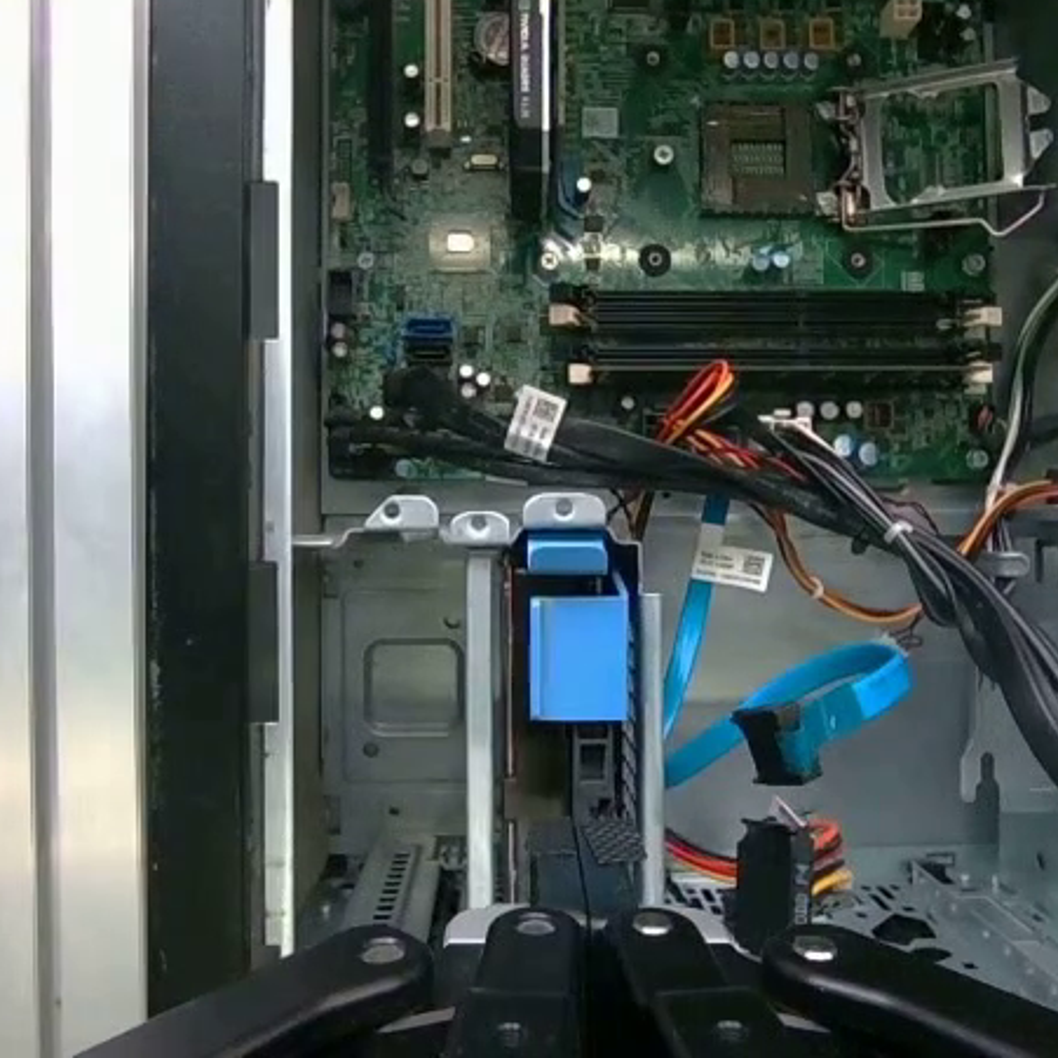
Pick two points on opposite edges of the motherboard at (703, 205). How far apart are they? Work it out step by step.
Real size ≈ 23.5 cm
Edges: (329, 201), (986, 209)
Apparent size = √((986 - 329)² + (209 - 201)²) = 657 px
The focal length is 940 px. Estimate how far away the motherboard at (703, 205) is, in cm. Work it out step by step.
Depth = focal length · real size / apparent size = 940 · 23.5 / 657 = 33.6 cm
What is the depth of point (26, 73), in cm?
35.7
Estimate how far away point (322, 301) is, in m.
0.328
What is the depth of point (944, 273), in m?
0.343
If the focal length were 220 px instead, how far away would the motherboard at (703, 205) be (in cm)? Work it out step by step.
Depth = focal length · real size / apparent size = 220 · 23.5 / 657 = 7.9 cm
